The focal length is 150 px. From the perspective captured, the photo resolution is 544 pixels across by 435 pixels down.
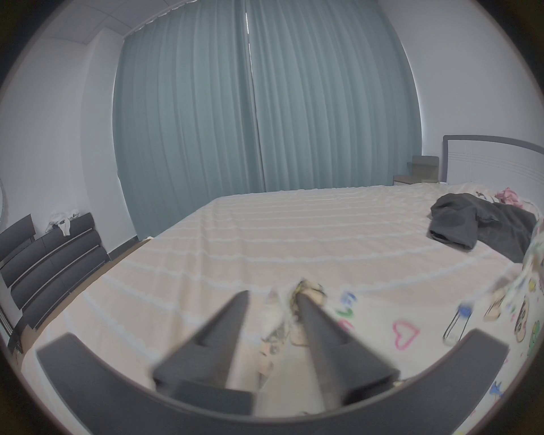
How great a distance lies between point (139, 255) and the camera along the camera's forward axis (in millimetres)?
336

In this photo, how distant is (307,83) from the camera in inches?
35.95

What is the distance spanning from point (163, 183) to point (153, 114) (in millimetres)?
706

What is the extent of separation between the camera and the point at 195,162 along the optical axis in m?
1.16

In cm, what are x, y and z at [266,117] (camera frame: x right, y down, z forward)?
(-3.8, -79.2, 102.3)

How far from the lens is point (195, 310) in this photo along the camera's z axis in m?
0.17

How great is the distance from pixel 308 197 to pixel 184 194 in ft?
3.79

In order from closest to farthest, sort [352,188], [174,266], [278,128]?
[174,266] → [352,188] → [278,128]

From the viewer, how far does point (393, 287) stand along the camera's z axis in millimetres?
165

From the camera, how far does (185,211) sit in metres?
1.33

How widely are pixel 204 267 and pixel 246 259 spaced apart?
0.281ft

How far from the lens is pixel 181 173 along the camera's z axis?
47.16 inches

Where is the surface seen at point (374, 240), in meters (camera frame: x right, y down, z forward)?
(0.235, 0.053, 0.292)

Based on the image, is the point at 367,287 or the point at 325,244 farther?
the point at 325,244

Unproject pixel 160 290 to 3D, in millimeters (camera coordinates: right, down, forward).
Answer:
(-197, 131, 206)

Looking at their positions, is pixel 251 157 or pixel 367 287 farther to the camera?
pixel 251 157

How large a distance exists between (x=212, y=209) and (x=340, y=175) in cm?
105.6

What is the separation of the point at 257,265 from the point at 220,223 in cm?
28.7

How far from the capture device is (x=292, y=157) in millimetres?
1130

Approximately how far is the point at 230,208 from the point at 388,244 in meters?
0.64

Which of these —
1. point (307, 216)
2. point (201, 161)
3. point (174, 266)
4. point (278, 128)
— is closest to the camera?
point (174, 266)

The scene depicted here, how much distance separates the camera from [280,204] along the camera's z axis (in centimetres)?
66.0

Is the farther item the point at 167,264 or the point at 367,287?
the point at 167,264
